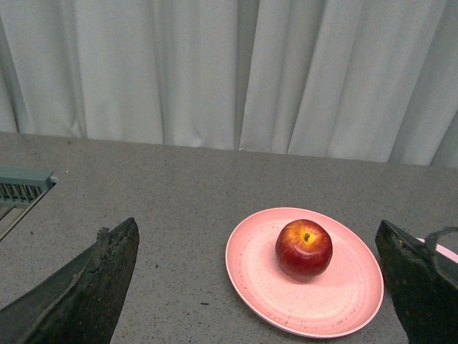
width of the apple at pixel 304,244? approximately 76 mm
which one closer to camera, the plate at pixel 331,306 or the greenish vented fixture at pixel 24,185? the plate
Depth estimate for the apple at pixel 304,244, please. approximately 382 mm
